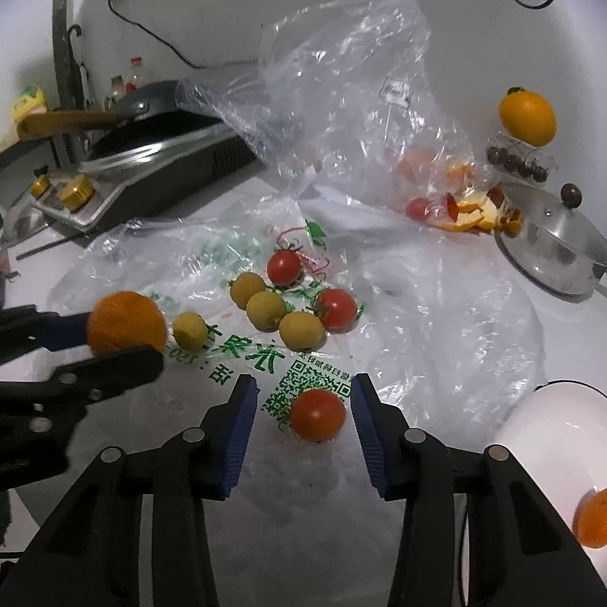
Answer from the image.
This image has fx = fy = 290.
[request] For a 17 millimetres opening, is the red tomato at pixel (319, 413) narrow enough?
[reply] No.
[request] Range to the steel pot at pixel (544, 235), in mm?
[reply] About 200 millimetres.
[request] Could you estimate how far the orange at pixel (124, 319) is from the camera, in mm?
[reply] About 115 millimetres.
